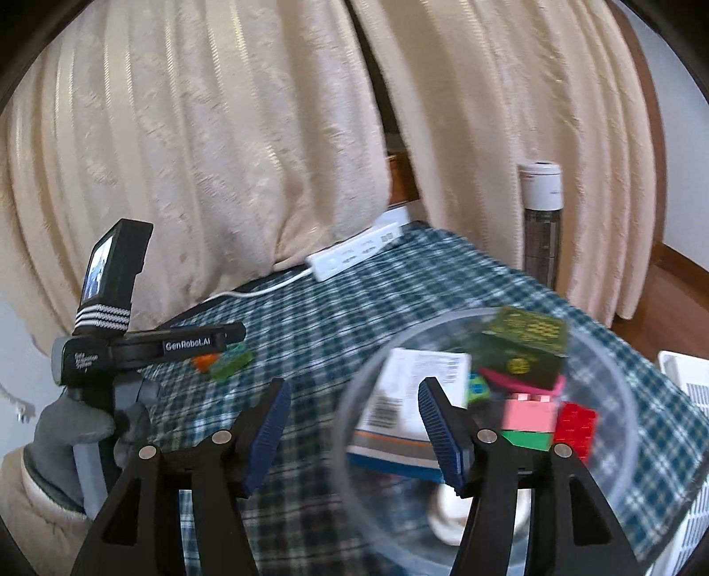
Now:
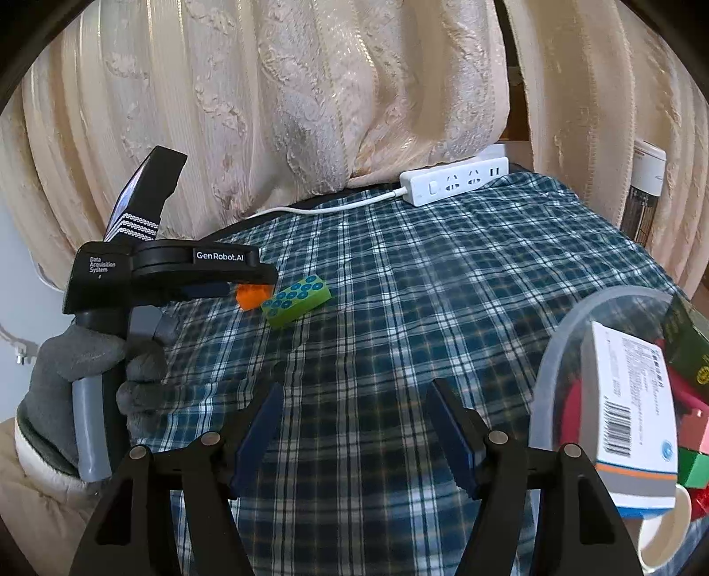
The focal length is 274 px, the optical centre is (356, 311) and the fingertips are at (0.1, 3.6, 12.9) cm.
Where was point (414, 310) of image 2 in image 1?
[300, 360]
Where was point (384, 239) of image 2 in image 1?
[293, 312]
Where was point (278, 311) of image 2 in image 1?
[220, 370]
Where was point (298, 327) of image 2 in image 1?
[232, 379]
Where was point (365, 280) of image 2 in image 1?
[276, 344]
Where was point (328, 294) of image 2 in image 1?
[250, 356]
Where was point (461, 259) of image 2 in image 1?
[340, 320]
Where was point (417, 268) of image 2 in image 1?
[309, 331]
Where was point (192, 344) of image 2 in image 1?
[168, 397]
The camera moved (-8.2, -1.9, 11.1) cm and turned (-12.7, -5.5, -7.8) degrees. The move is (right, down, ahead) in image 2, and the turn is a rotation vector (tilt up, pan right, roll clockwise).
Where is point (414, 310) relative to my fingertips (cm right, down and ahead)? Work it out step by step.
In image 1: (300, 360)
Lens distortion: small
Without the rotation = (300, 360) rotated by (12.7, 5.5, 7.8) degrees = (326, 293)
Disparity in x = 326 − 414 = -88 px
Pixels from centre = 326 − 356 = -30 px
Depth = (focal length × move right − pixels from centre × move ahead) / disparity = (274 × (-8.2) − (-30) × 11.1) / (-88) = (-2246.8 − (-333)) / (-88) = -1913.8 / (-88) = 21.7 cm
Right of the camera = (x − centre x) × depth / focal length = (414 − 356) × 21.7 / 274 = 4.6 cm
Down from the camera = (y − centre y) × depth / focal length = (310 − 311) × 21.7 / 274 = -0.1 cm
Offset = (right, down, depth) − fingertips = (4.6, -0.1, 21.7) − (0.1, 3.6, 12.9) = (4.5, -3.7, 8.8) cm
Is that point where the fingertips would close? no
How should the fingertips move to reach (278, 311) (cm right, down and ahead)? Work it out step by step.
In image 1: (220, 370)
Lens distortion: too large to triangulate
Estimated depth ≈ 22.5 cm
Right of the camera ≈ -6.6 cm
Down from the camera ≈ 0.0 cm
Offset = (right, down, depth) − fingertips = (-6.6, 0.0, 22.5) − (0.1, 3.6, 12.9) = (-6.7, -3.6, 9.6) cm
Is that point where the fingertips would close? no
